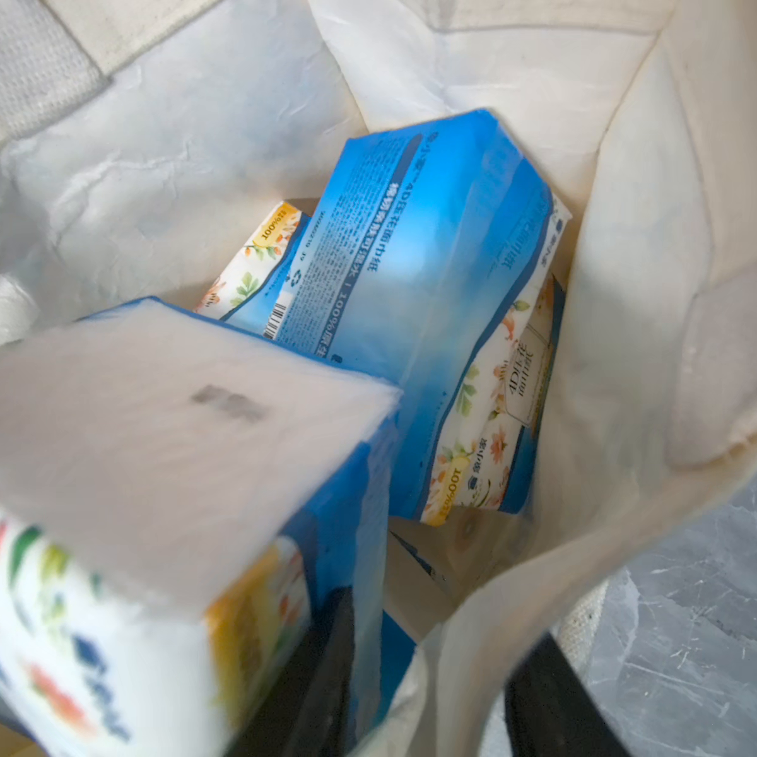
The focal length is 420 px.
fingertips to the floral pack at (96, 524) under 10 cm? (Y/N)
Y.
